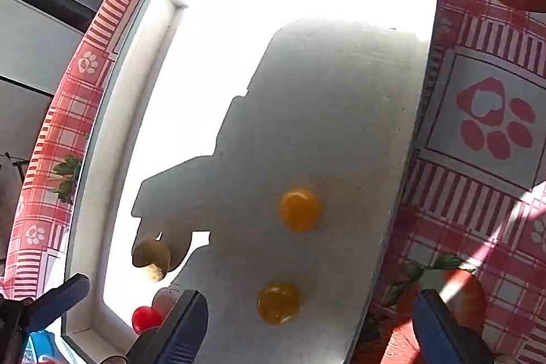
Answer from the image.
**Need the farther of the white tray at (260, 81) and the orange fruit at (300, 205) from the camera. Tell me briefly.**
The white tray is more distant.

